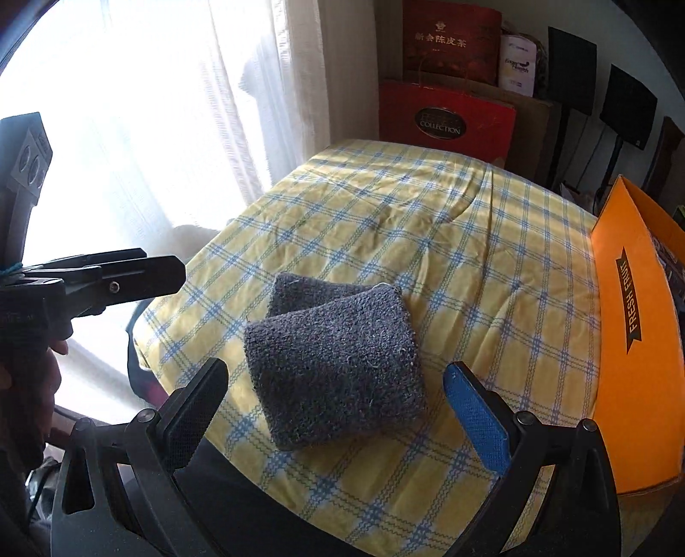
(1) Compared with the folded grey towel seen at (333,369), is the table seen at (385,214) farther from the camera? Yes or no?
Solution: yes
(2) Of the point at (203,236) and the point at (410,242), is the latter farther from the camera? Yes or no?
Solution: no
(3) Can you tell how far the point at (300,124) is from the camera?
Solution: 32.4 cm
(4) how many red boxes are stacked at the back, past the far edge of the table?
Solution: two
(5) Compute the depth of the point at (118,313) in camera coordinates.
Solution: 35.7 cm
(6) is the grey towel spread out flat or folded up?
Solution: it's folded up.
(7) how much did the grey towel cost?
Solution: i can't tell its price from a photo.
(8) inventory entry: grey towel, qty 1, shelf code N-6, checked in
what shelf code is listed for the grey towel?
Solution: N-6
